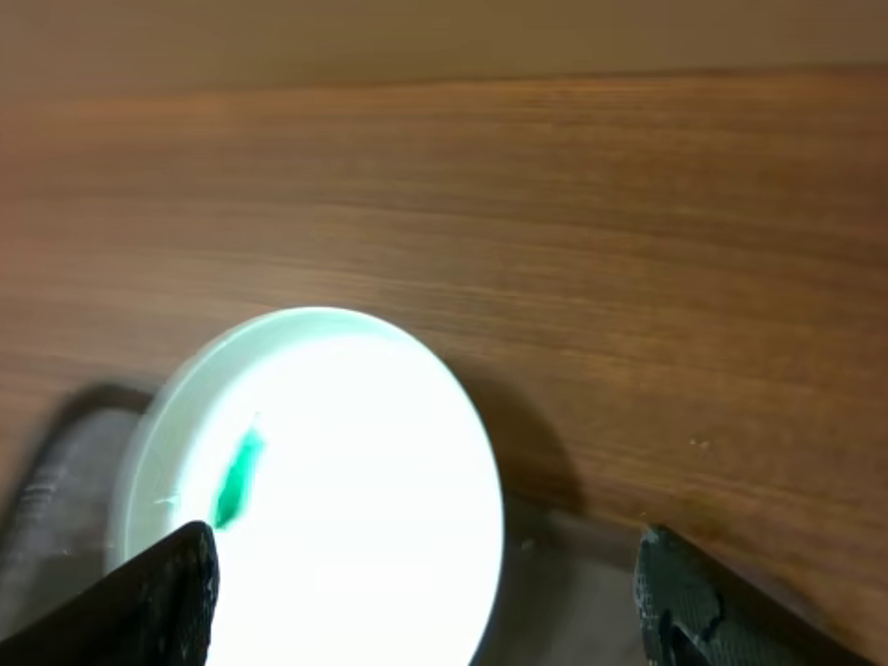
The white plate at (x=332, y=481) lies roughly 19 cm from the fingertips.
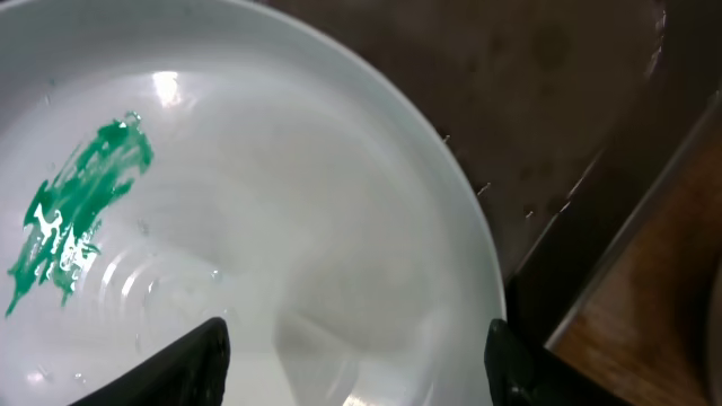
The smeared plate at (x=283, y=169) lies roughly 5 cm from the fingertips.
